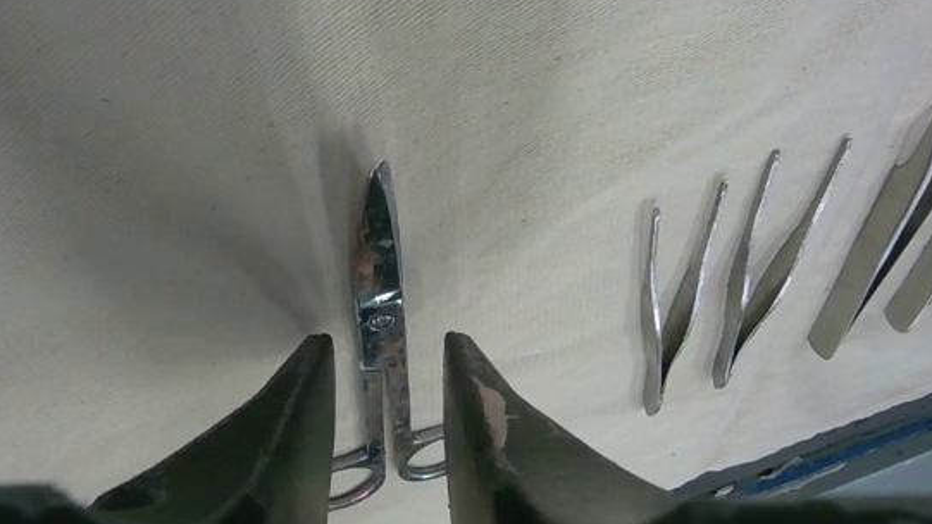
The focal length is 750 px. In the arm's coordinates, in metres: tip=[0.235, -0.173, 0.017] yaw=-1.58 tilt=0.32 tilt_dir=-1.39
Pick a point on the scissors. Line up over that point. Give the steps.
Scissors: at (376, 247)
Where the gripper would land: (378, 325)
Error right in the image: about 0.000 m
Error up in the image: about 0.024 m
Image right, in the arm's axes = (cos(yaw), sin(yaw)) = (cos(-1.58), sin(-1.58)) = (-0.009, -1.000)
Image up, in the arm's axes = (-sin(yaw), cos(yaw)) = (1.000, -0.009)
Move = error right * image right + error up * image up = 0.000 * (-0.009, -1.000) + 0.024 * (1.000, -0.009) = (0.024, 0.000) m
Goal = tip + move = (0.235, -0.173) + (0.024, 0.000) = (0.259, -0.173) m
Distance to move = sqrt(0.024^2 + 0.000^2) = 0.024 m
Lined up to begin with (within 0.02 m)? 0.024 >= 0.02, so no
